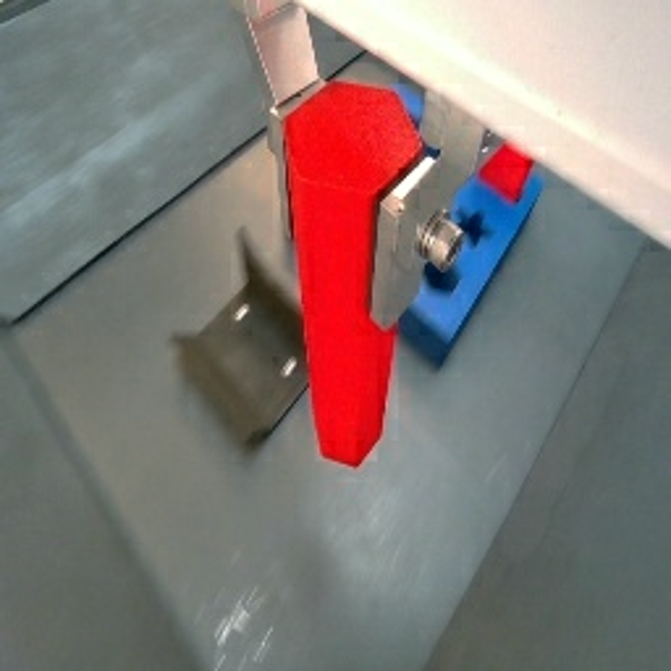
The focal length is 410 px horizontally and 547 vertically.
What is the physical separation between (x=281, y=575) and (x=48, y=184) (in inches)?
16.30

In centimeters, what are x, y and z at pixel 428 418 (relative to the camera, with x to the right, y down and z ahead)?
(10.4, 6.4, 42.3)

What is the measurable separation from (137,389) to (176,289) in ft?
0.330

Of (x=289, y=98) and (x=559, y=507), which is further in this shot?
(x=559, y=507)

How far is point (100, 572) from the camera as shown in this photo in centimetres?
32.6

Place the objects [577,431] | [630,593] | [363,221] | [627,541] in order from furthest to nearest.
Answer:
[577,431] → [627,541] → [630,593] → [363,221]

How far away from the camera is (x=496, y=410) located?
1.409 feet

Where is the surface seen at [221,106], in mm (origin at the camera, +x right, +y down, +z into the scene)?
(-147, -238, 562)

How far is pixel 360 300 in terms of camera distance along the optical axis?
135mm

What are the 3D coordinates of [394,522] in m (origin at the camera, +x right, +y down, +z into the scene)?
(0.062, 0.131, 0.380)

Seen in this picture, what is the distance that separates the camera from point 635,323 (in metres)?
0.441

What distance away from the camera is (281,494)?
15.27 inches

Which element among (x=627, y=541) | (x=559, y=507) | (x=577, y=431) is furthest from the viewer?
(x=577, y=431)

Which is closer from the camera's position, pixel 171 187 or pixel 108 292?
pixel 108 292

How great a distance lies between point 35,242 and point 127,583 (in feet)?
1.020

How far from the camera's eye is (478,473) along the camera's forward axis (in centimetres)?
40.1

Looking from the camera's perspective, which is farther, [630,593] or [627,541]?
[627,541]

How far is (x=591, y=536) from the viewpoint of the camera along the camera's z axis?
1.051 feet

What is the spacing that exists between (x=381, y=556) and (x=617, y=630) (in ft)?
0.571

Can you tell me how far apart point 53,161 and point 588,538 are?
605 mm

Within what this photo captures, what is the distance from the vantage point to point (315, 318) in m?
0.149

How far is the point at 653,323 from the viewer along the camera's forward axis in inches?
16.78

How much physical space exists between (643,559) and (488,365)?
0.635ft
